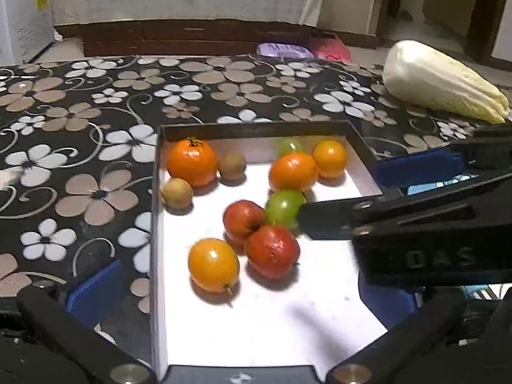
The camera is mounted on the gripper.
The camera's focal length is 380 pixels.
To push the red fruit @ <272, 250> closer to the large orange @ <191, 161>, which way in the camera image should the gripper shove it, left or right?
left
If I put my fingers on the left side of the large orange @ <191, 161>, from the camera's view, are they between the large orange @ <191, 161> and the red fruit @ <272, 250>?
no
